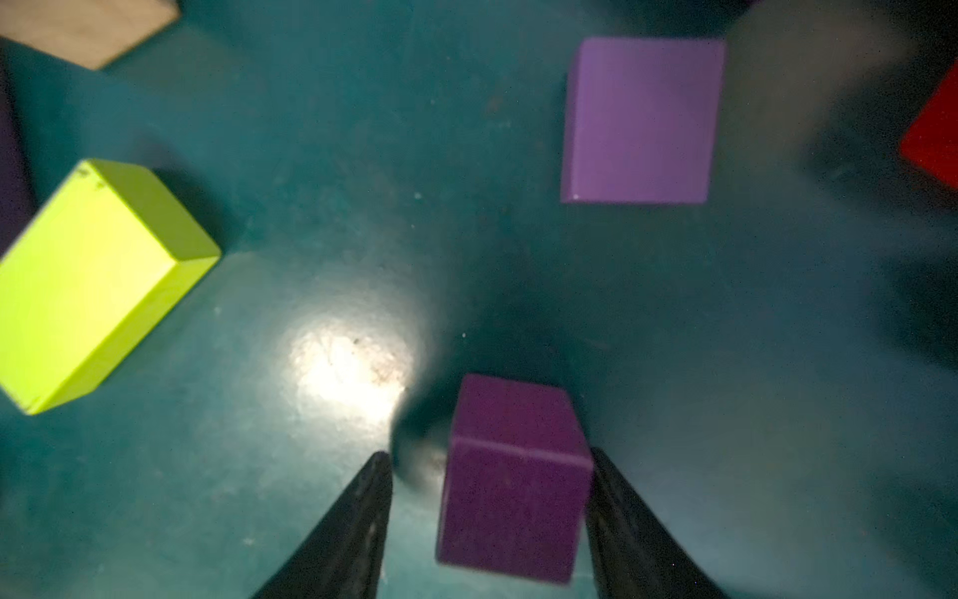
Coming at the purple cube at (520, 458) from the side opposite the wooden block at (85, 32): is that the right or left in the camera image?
right

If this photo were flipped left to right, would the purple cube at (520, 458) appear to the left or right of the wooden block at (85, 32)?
left

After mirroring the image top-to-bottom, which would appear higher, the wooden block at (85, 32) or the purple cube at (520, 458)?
the purple cube

